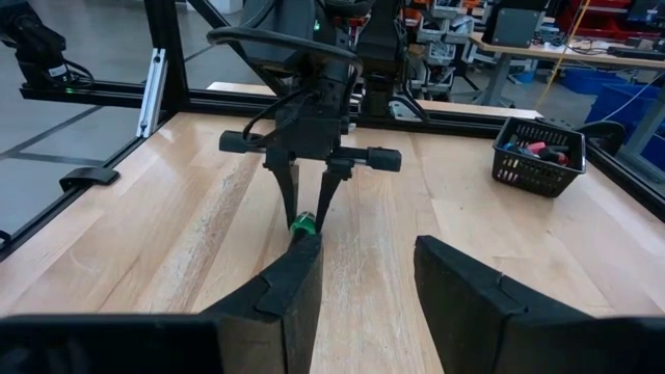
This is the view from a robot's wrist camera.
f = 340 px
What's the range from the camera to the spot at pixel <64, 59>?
59.1 cm
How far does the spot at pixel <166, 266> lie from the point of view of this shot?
31.0 cm
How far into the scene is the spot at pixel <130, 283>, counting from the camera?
29.0 cm
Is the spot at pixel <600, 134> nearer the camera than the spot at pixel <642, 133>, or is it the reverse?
The spot at pixel <600, 134>
